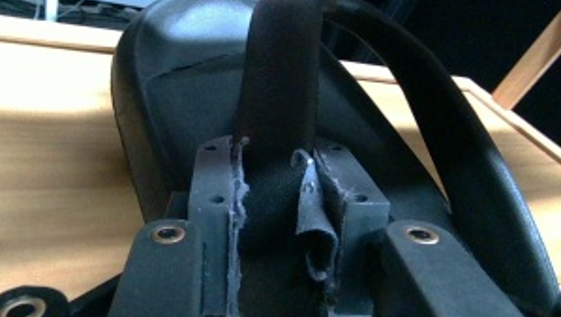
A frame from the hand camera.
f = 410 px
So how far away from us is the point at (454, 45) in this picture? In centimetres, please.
134.1 cm

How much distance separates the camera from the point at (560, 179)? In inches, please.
13.1 in

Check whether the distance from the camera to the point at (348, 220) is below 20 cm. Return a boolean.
True

